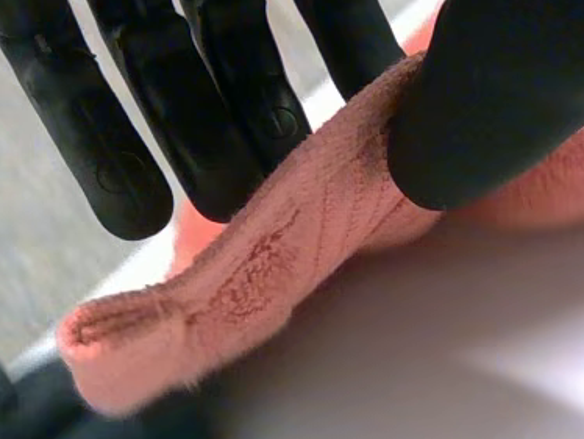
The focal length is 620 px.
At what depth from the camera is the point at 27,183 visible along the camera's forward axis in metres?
0.555

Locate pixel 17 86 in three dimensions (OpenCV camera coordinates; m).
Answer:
(-0.242, -0.117, 0.542)

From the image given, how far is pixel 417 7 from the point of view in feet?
2.197

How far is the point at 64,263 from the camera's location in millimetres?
575

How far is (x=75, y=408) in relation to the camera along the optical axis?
0.638 ft

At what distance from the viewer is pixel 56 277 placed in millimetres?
573

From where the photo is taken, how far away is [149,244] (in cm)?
59.7

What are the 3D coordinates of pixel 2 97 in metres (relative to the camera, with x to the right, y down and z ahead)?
(-0.254, -0.107, 0.539)

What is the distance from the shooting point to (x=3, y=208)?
0.550 meters

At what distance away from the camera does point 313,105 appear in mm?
618

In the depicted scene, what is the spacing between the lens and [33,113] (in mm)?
550
